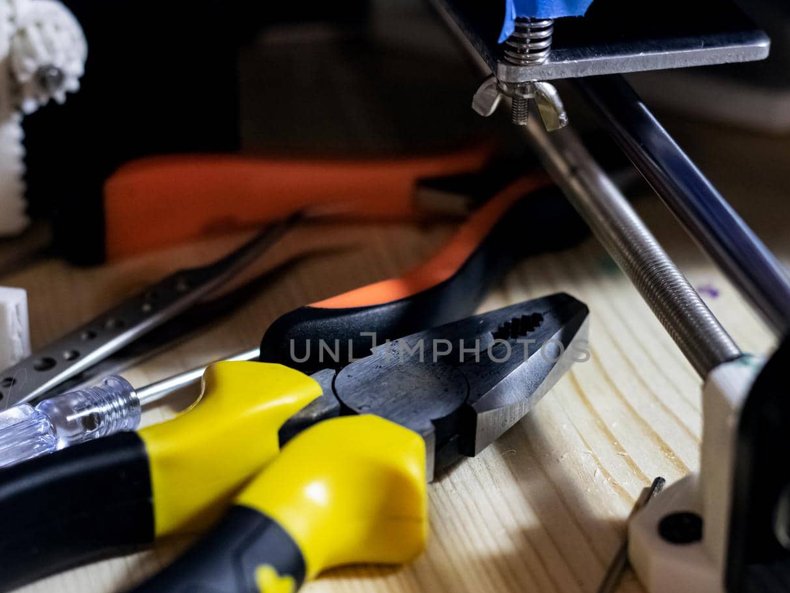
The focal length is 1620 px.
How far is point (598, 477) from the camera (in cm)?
32.1
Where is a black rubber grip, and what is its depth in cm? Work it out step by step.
Position in the image: (432, 302)
Edge pixels: (260, 359), (576, 215)
Size in the image = sqrt((576 - 260)^2 + (359 - 215)^2) = 347 px
Real size ≈ 7.4 cm
Depth = focal length * real size / size in the image = 1620 * 7.4 / 347 = 34.5 cm
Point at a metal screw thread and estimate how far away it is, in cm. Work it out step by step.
Position in the image: (634, 249)
Edge pixels: (536, 124), (721, 361)
Size in the image = sqrt((721 - 536)^2 + (361 - 124)^2) = 301 px
Real size ≈ 6.1 cm
Depth = focal length * real size / size in the image = 1620 * 6.1 / 301 = 32.8 cm
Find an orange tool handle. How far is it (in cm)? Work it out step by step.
Position in the image: (258, 192)
Edge pixels: (104, 208), (486, 161)
Size in the image = sqrt((486 - 104)^2 + (208 - 161)^2) = 385 px
Real size ≈ 9.4 cm
Depth = focal length * real size / size in the image = 1620 * 9.4 / 385 = 39.6 cm
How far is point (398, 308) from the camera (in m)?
0.339
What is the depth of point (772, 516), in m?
0.265
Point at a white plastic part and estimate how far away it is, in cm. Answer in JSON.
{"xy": [701, 498], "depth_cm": 29.5}
